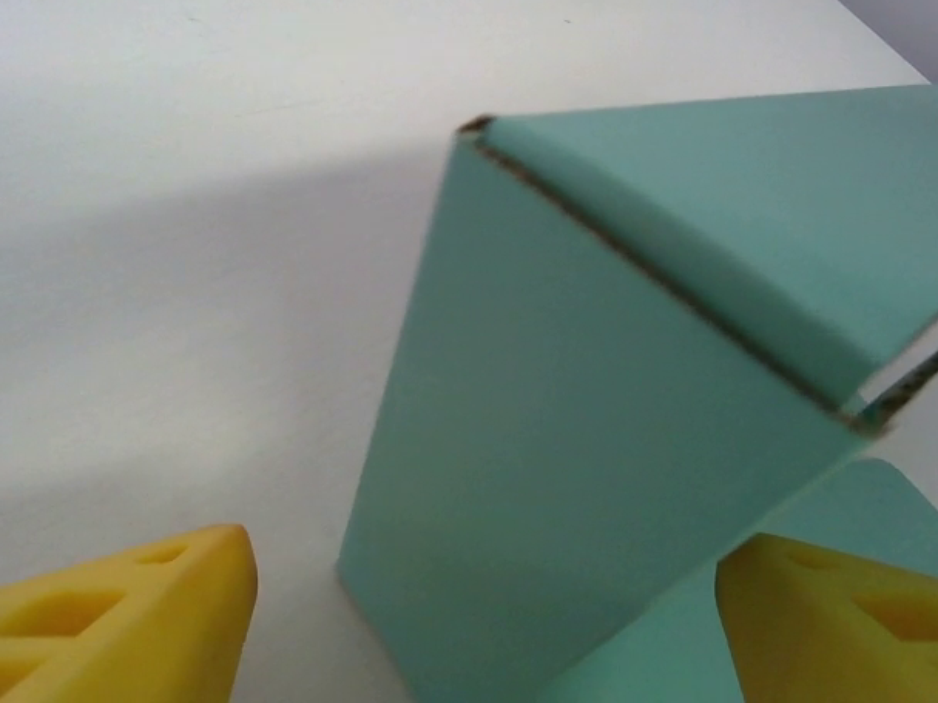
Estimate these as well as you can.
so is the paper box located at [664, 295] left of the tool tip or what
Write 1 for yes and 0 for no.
0
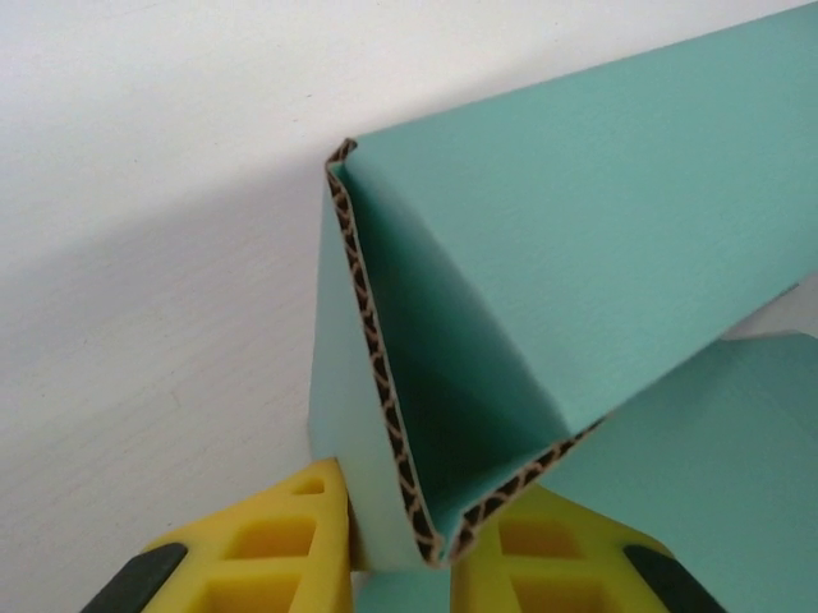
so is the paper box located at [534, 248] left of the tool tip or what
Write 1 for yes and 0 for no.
0
